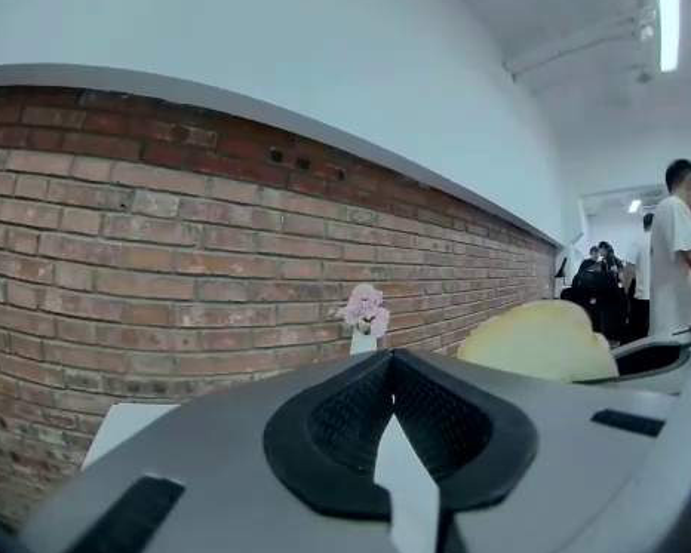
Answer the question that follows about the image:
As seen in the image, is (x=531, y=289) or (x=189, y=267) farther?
(x=531, y=289)

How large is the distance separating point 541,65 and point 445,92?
1.499m

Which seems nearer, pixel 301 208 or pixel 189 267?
pixel 189 267

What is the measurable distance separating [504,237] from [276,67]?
1.465 m

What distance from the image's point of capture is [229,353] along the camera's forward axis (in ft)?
1.698

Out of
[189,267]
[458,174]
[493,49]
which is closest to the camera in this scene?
[189,267]

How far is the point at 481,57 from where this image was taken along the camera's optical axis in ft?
2.741

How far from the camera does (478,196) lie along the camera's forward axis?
796mm

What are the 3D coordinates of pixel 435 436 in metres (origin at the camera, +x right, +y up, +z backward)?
(0.033, -0.066, -0.077)

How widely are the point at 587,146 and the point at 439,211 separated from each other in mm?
3235

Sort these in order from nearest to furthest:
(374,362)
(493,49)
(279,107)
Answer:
(374,362), (279,107), (493,49)

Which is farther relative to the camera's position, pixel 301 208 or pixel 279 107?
pixel 301 208

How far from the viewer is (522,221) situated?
1.093 metres

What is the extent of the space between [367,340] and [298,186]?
441mm

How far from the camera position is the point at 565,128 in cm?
175.4

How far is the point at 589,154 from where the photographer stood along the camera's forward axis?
5.247ft

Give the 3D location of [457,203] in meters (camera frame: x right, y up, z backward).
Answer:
(0.511, 0.335, -0.909)

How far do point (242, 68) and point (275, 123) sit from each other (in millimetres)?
145

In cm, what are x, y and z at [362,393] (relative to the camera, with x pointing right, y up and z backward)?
(0.6, -4.9, -9.0)

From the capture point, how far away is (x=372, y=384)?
0.096m

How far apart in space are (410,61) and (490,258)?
1.058 meters

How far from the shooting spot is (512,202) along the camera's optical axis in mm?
969

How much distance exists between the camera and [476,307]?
1.030 m
